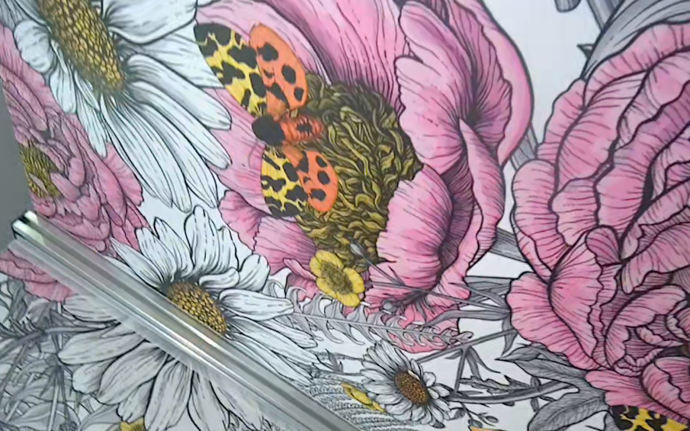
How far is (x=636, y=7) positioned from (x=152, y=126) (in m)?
0.374

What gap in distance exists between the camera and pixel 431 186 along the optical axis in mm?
374

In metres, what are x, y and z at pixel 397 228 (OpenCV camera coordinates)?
(0.042, 0.013, 0.412)

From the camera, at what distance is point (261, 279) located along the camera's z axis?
0.544 metres

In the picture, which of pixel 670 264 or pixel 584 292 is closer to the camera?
pixel 670 264

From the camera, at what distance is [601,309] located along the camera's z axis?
1.198 feet

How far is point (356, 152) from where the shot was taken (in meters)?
0.389

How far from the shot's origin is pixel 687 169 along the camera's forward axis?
28.8cm

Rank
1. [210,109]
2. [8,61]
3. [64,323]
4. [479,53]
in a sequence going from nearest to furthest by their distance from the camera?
1. [479,53]
2. [210,109]
3. [8,61]
4. [64,323]

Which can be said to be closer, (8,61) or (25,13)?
(25,13)

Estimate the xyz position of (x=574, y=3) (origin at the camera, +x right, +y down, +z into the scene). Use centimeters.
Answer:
(11.1, -9.1, 27.4)

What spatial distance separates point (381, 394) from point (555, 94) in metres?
0.379

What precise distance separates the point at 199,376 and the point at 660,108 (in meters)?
0.566

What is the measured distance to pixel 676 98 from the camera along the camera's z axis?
0.273 meters

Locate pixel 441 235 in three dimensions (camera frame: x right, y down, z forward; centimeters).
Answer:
(7.4, 1.8, 39.6)

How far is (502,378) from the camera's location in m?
0.460

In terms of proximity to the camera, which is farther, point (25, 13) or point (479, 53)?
point (25, 13)

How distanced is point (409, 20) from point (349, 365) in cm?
36.2

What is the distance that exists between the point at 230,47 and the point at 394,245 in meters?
0.181

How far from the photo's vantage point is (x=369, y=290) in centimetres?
47.4

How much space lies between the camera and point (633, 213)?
316 mm

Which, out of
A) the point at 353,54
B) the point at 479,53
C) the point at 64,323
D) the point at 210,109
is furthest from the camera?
the point at 64,323

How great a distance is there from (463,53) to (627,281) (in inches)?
6.93
